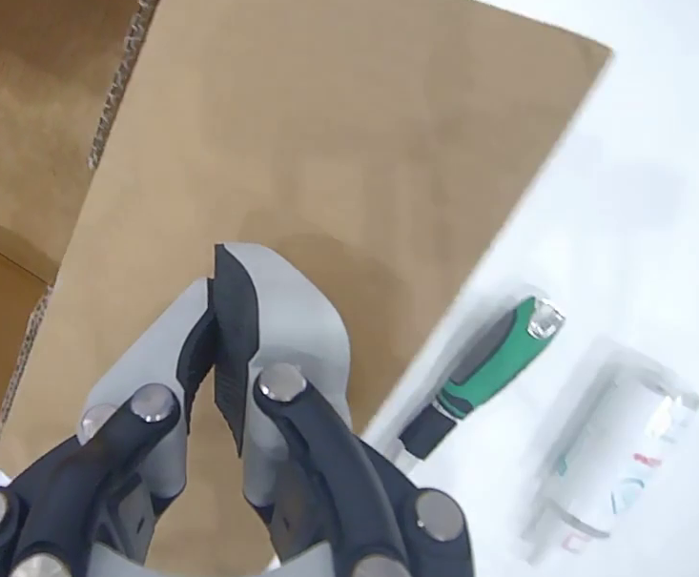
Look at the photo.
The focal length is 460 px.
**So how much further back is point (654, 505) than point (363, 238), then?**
Compared with point (363, 238), point (654, 505) is farther from the lens by 7.3 in.

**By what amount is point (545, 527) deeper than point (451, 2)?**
Taking point (451, 2) as the reference, point (545, 527) is farther away by 8.2 in.

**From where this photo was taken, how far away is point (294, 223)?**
The distance between the lens and point (294, 223) is 5.6 in.

